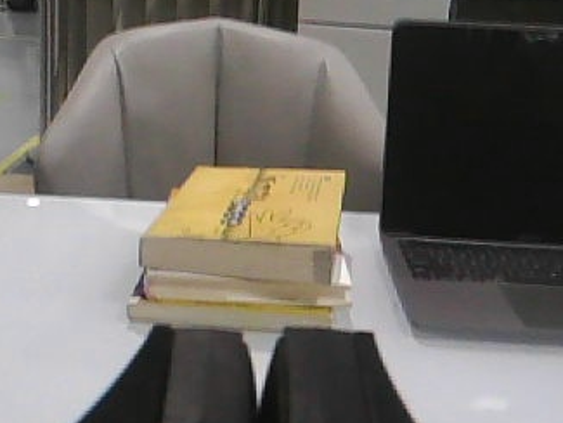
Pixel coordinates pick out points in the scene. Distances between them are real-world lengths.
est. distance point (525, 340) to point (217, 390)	58cm
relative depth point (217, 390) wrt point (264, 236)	-53cm
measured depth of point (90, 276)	71cm
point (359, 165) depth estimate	114cm
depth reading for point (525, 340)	64cm
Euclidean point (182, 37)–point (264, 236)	63cm
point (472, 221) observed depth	84cm
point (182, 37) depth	119cm
